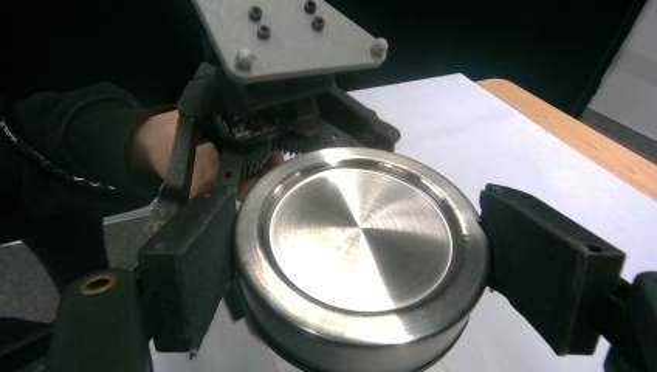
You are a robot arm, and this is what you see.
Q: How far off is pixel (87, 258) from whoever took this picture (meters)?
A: 0.442 m
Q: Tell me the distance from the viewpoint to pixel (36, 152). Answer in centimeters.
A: 24.8 cm
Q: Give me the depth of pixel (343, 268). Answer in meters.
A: 0.080 m
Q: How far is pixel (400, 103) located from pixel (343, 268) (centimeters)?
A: 47.7 cm
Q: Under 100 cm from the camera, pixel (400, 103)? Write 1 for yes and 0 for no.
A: 1
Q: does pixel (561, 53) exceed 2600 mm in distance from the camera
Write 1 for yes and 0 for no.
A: 0
